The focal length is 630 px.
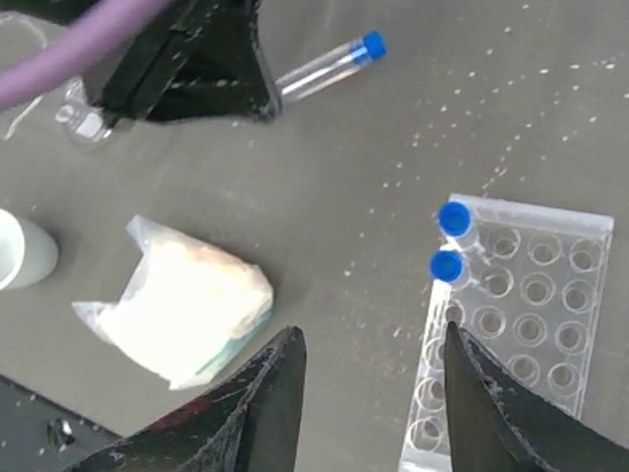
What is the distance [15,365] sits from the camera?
1.323ft

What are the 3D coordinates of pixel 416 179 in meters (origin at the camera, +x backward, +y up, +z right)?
(-0.335, 0.030, 0.055)

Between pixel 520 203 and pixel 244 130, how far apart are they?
0.162 meters

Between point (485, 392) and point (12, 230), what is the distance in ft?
1.116

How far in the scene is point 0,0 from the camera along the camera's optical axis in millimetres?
210

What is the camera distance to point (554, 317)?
301 millimetres

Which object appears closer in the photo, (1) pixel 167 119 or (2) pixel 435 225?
(1) pixel 167 119

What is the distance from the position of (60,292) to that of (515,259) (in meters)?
0.271

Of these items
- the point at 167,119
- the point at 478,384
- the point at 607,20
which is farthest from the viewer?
the point at 607,20

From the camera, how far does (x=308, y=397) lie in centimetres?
33.9

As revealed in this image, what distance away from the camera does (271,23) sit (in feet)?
1.235

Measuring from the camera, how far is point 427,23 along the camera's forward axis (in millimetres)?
345

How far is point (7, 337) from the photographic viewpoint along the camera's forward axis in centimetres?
40.8

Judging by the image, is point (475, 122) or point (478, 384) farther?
point (475, 122)

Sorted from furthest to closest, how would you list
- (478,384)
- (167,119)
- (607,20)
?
1. (607,20)
2. (167,119)
3. (478,384)

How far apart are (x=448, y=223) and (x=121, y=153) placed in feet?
0.767

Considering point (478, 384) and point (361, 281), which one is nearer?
point (478, 384)

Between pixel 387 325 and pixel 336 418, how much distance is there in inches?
2.23

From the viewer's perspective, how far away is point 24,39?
0.435m

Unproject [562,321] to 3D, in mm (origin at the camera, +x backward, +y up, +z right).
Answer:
(-300, -43, 123)

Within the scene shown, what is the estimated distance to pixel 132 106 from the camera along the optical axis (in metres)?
0.255

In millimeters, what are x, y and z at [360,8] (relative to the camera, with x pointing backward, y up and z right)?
(-359, 129, 27)

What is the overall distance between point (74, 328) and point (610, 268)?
30.7cm
